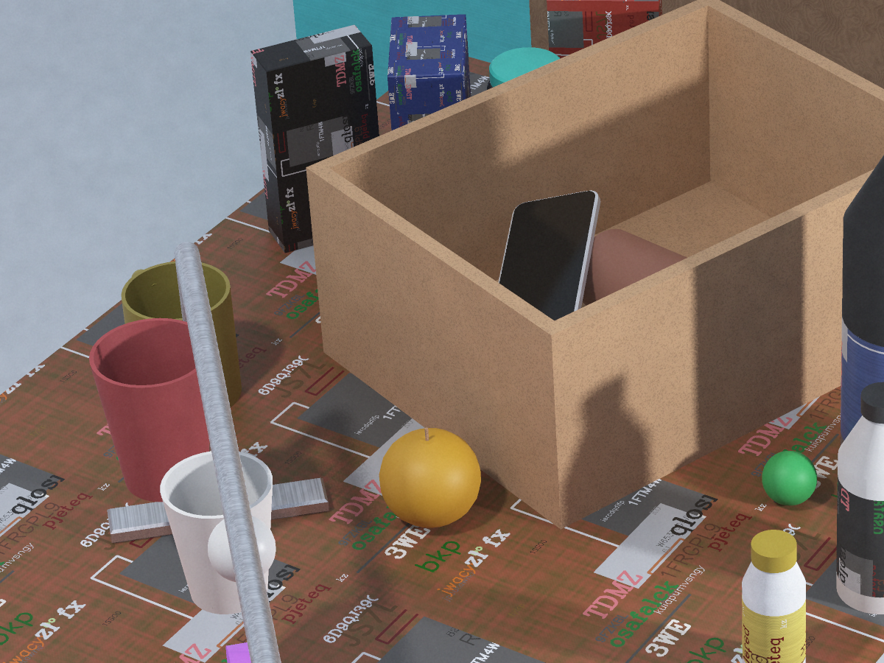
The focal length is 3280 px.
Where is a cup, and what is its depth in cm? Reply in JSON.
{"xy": [149, 399], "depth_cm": 223.3}
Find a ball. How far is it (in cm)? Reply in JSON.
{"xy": [789, 478], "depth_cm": 235.1}
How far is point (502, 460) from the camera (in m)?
2.402
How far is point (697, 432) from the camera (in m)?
2.416
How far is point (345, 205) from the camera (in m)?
2.450
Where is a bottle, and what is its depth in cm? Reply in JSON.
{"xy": [773, 602], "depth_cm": 216.5}
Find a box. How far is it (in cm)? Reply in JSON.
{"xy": [309, 118], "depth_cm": 263.7}
